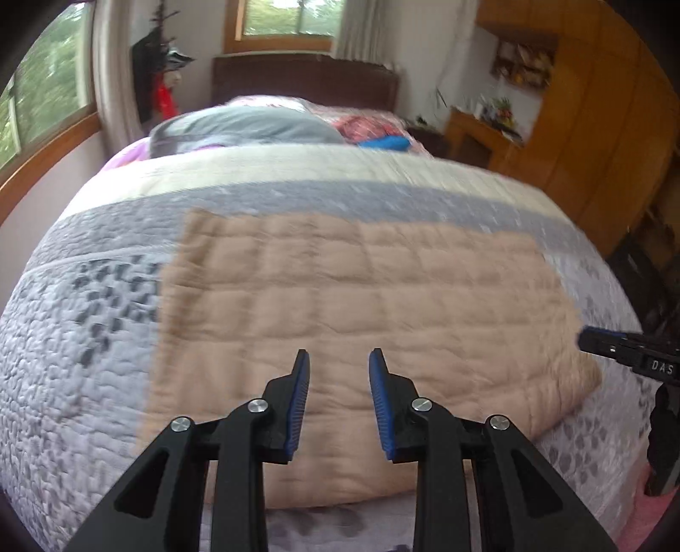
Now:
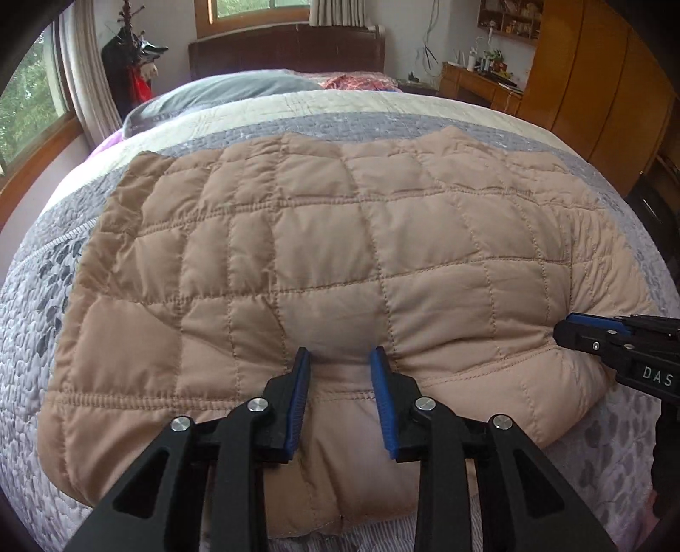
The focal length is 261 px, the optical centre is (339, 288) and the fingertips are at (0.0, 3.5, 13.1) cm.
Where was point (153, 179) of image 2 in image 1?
[212, 239]
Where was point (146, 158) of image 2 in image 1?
[201, 217]
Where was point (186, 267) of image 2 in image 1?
[255, 320]
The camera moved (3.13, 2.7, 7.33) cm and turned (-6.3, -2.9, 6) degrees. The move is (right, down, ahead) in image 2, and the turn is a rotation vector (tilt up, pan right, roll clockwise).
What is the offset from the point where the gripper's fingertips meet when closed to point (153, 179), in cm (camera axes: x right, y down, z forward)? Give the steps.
Match in image 1: (212, 239)
Lens distortion: too large to triangulate
Depth: about 15.2 cm
Right of the camera: about -14.5 cm
Down from the camera: about -8.6 cm
Offset = (right, down, depth) - fingertips = (-14.5, -8.6, 15.2) - (0.0, 3.5, 13.1) = (-14.5, -12.1, 2.1) cm
Would the fingertips close on that exact spot? no
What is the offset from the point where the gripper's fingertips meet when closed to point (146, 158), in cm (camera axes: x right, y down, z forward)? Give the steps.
Match in image 1: (201, 217)
Lens distortion: too large to triangulate
Depth: about 15.7 cm
Right of the camera: about -16.6 cm
Down from the camera: about -11.2 cm
Offset = (right, down, depth) - fingertips = (-16.6, -11.2, 15.7) - (0.0, 3.5, 13.1) = (-16.6, -14.7, 2.6) cm
Would the fingertips close on that exact spot? no
